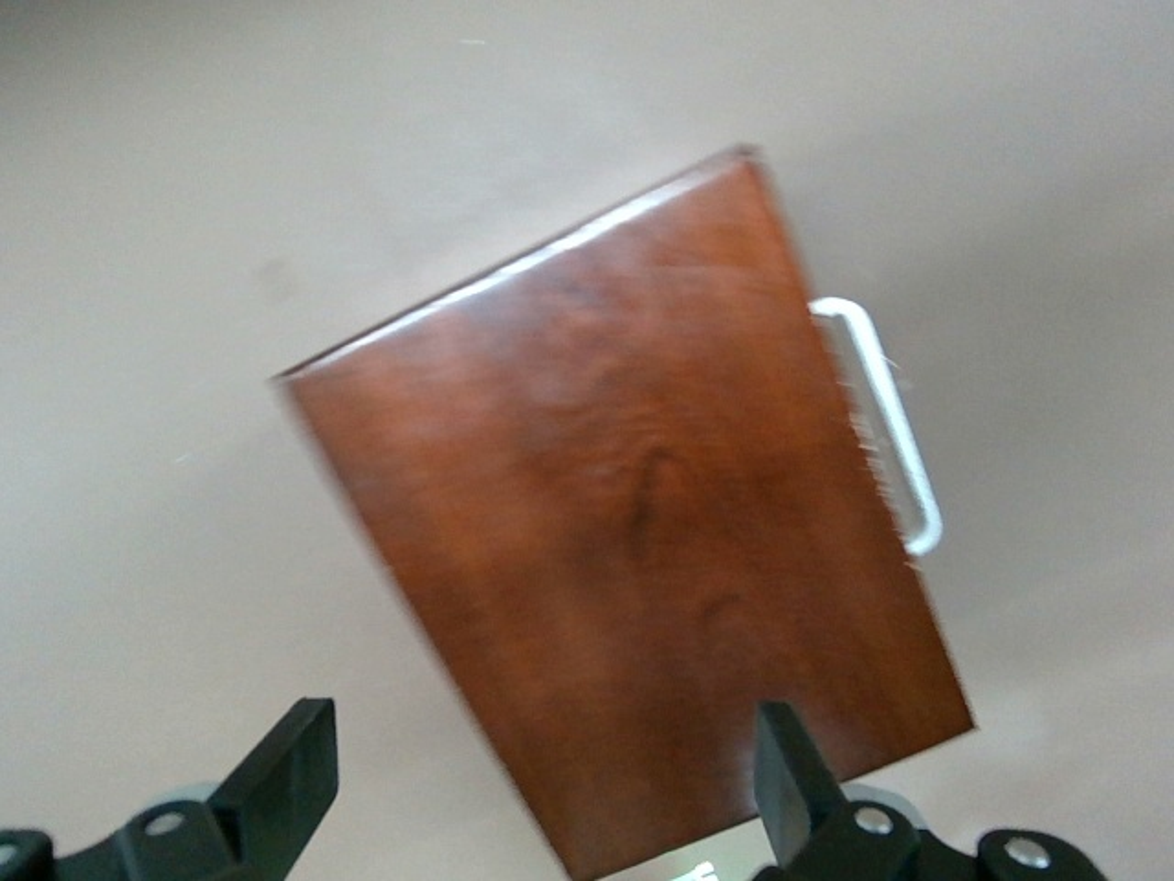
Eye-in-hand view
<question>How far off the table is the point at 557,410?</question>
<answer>It's 207 millimeters up.</answer>
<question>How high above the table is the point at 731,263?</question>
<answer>It's 208 millimeters up.</answer>
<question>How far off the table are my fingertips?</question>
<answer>The drop is 412 millimeters.</answer>
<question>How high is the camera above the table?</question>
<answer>The camera is at 556 millimeters.</answer>
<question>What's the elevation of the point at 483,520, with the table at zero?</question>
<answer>It's 208 millimeters up.</answer>
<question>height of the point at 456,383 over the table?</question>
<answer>It's 207 millimeters up.</answer>
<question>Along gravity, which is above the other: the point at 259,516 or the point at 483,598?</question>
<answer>It's the point at 483,598.</answer>
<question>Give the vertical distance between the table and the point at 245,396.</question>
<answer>It's 0 millimeters up.</answer>
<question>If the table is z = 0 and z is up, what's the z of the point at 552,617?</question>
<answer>Its height is 207 millimeters.</answer>
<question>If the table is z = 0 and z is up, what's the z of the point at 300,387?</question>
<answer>Its height is 207 millimeters.</answer>
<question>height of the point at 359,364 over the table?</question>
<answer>Its height is 207 millimeters.</answer>
